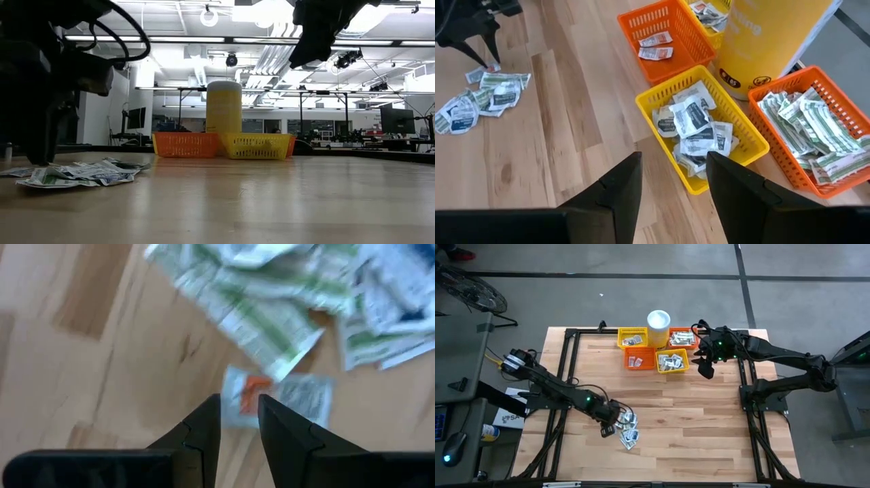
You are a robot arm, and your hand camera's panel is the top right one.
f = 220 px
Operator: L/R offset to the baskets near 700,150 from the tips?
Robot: 46 mm to the right
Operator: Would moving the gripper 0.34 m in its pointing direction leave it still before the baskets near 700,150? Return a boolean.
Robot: false
